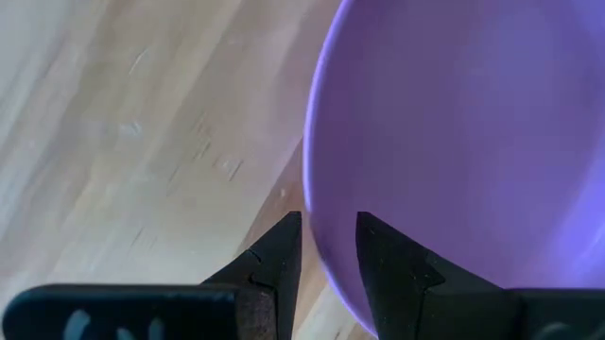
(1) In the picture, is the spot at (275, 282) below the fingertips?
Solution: Yes.
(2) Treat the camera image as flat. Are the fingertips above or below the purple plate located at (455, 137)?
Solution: The fingertips appear below the purple plate located at (455, 137) in the camera image.
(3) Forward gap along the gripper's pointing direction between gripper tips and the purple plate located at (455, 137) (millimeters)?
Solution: Only counting the approach direction, the purple plate located at (455, 137) is forward of the fingertip plane by 40 mm.
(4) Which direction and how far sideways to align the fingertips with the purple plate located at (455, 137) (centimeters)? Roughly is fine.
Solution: The left/right displacement of the purple plate located at (455, 137) relative to the tool tip is 6 cm right.
